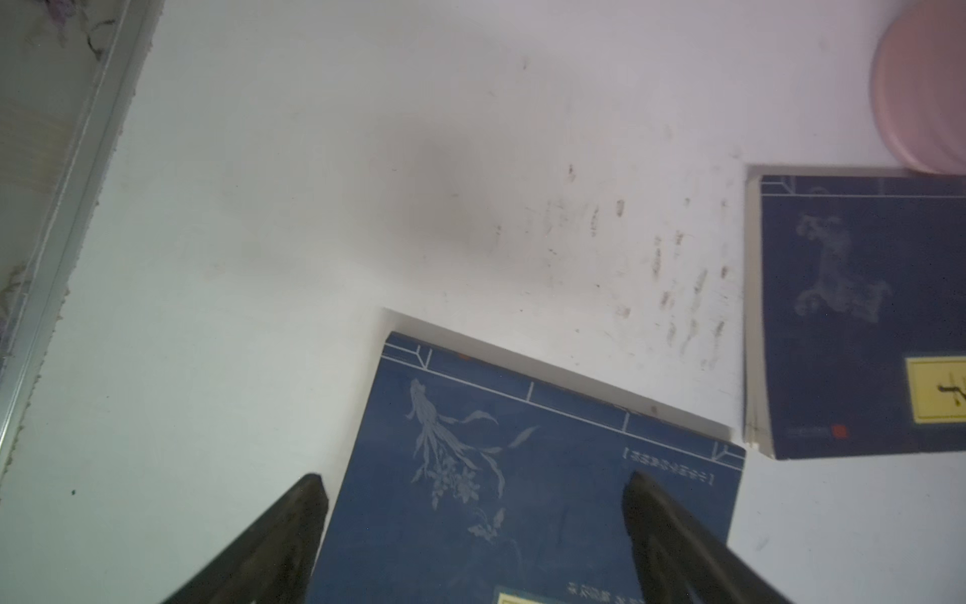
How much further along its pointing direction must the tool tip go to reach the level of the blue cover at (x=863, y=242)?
10.4 centimetres.

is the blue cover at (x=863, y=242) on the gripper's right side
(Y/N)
Y.

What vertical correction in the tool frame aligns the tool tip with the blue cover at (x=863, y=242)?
Up 3.4 centimetres.

